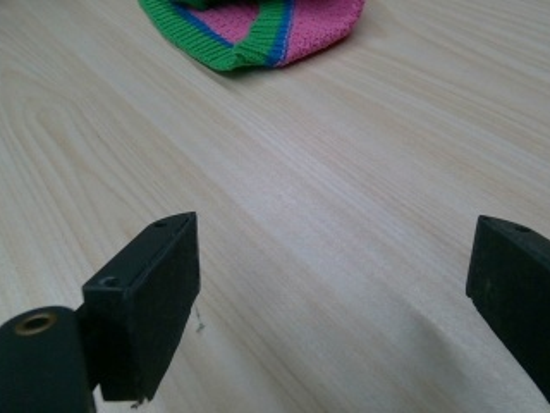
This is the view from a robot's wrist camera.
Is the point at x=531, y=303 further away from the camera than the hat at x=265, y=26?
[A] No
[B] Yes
A
